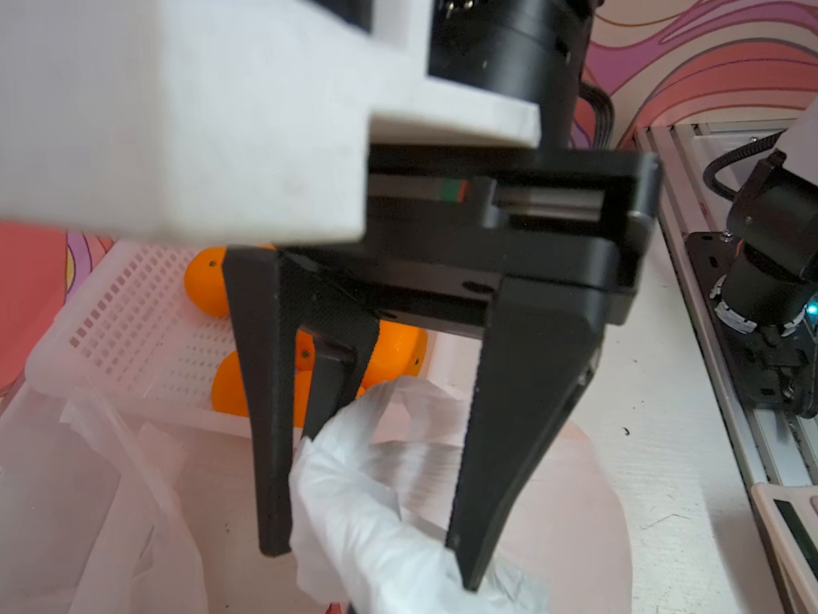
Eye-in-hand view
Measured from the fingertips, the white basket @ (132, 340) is 449 millimetres away.
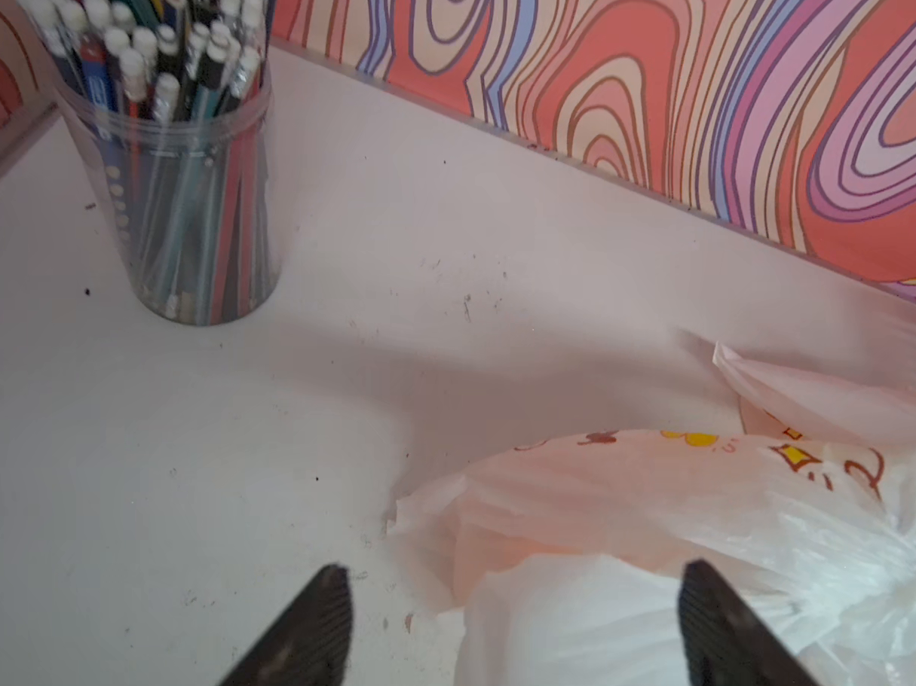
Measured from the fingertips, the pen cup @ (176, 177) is 218 millimetres away.
